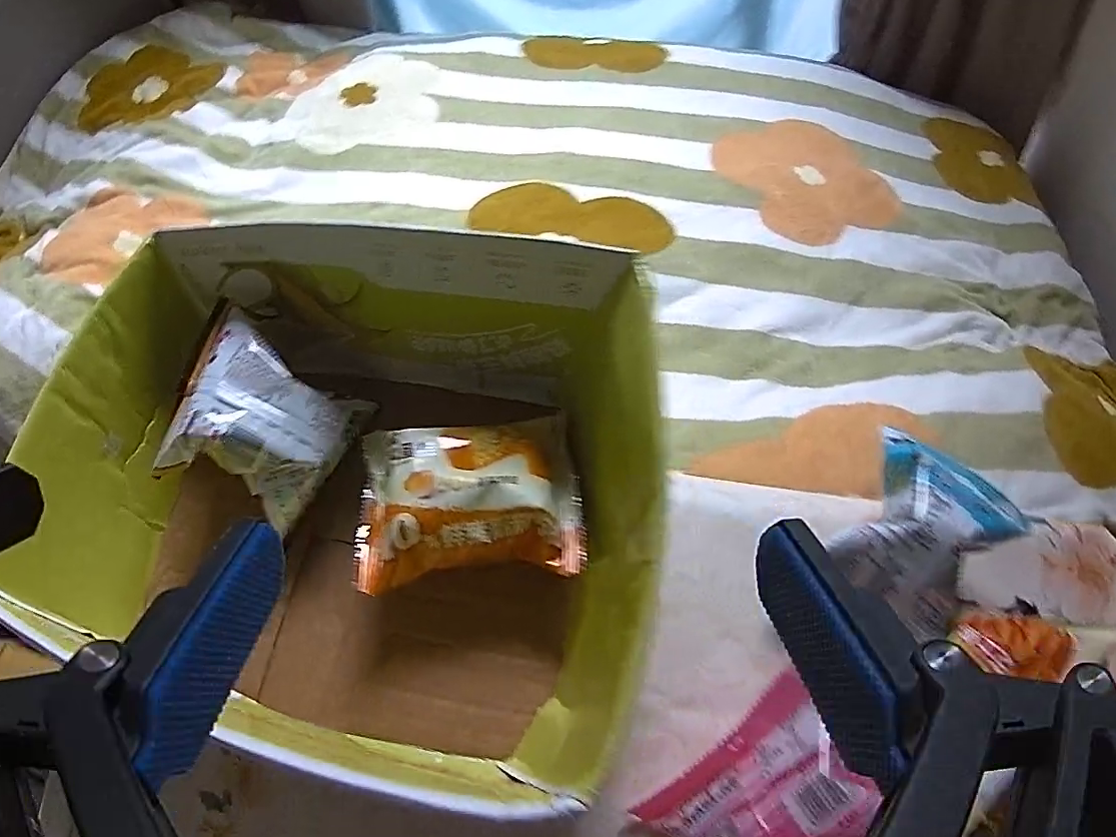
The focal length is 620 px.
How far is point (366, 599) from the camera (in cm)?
31.6
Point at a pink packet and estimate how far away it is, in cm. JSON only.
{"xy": [765, 816], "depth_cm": 18.5}
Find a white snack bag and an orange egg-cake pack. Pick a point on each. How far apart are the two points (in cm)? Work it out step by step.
White snack bag: pixel (254, 415), depth ≈ 31.4 cm
Orange egg-cake pack: pixel (474, 501), depth ≈ 28.8 cm
Difference across the image ≈ 12.7 cm
Depth difference = 31.4 - 28.8 = 2.6 cm
Distance = √(difference across the image² + depth difference²) = √(12.7² + 2.6²) = 13.0 cm
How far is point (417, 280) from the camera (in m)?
0.34
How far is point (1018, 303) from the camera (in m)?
0.63
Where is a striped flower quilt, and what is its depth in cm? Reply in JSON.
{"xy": [715, 235], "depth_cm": 74.0}
